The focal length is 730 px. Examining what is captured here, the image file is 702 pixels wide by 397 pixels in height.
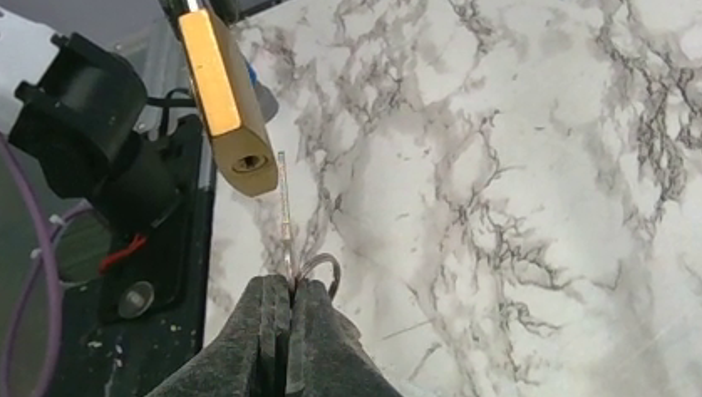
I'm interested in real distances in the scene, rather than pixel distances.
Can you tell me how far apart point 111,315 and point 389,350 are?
0.717 ft

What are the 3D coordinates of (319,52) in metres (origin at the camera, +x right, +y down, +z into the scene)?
(-0.028, -0.124, 0.622)

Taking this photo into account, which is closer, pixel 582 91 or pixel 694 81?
pixel 694 81

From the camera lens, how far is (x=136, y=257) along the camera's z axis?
54.2cm

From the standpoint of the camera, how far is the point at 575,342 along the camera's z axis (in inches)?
14.61

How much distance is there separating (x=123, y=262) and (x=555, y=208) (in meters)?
0.318

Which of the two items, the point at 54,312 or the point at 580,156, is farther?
the point at 54,312

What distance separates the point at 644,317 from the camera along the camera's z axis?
1.198 feet

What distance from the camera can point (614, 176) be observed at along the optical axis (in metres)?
0.425

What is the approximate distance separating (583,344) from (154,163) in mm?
329

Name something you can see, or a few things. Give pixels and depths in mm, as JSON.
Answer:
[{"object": "key", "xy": [282, 211], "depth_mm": 515}]

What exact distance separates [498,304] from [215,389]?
1.088 feet

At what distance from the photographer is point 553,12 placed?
532mm

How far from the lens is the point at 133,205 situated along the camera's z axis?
528 mm

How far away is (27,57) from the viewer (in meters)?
0.455

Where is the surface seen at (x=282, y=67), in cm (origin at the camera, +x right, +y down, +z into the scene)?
(-6.0, -11.4, 63.2)

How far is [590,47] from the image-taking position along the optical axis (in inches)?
19.55

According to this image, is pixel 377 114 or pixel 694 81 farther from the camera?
pixel 377 114
